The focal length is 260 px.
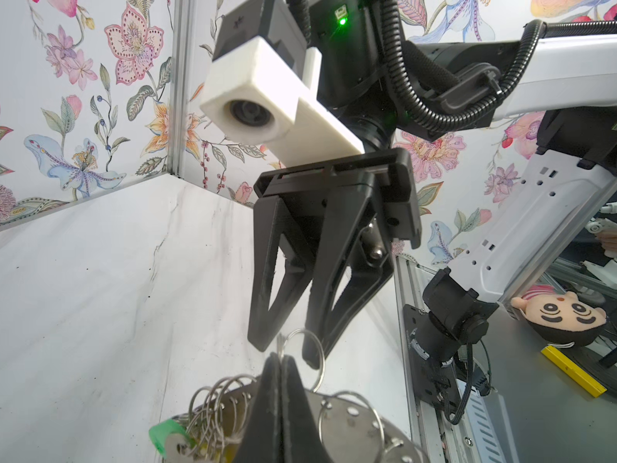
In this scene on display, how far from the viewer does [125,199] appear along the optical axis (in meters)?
0.58

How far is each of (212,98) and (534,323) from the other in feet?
2.65

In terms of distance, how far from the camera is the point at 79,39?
439 millimetres

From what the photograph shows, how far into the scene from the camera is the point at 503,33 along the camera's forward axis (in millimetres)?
557

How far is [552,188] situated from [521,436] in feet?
1.10

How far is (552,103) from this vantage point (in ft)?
0.85

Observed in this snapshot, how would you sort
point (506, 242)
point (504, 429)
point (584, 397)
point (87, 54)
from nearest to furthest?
point (506, 242) → point (504, 429) → point (87, 54) → point (584, 397)

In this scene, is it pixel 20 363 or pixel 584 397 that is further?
pixel 584 397

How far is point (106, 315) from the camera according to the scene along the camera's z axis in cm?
34.1

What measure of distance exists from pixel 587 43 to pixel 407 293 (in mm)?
490

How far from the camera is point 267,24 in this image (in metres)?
0.09

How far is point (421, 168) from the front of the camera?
677 mm

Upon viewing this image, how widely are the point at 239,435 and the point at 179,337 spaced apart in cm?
30.0

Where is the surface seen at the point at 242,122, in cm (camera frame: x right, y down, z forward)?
(-2.9, -4.5, 11.0)

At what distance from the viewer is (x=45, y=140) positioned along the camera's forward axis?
0.44 meters

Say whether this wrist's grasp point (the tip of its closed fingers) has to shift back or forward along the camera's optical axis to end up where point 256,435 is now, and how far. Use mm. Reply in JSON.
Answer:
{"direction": "back", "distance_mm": 33}

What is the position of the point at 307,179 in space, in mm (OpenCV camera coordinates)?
(-1, -29, 154)

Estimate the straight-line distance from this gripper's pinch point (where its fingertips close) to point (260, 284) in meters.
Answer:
0.05

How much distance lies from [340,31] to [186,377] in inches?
14.57

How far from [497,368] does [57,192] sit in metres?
0.94

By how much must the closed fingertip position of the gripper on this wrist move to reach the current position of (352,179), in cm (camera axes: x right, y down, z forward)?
(3.4, -7.4, 4.3)

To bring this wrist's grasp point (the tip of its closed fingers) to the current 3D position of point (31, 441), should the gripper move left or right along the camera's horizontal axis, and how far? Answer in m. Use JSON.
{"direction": "left", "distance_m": 0.250}

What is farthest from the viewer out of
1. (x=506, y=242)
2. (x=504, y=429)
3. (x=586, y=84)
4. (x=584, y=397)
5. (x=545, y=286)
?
(x=545, y=286)

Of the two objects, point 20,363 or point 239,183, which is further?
point 239,183

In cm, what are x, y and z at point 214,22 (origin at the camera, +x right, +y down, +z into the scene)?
(-24.7, -51.1, 64.2)

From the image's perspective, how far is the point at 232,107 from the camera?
10.3 centimetres

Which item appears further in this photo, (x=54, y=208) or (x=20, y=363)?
(x=54, y=208)
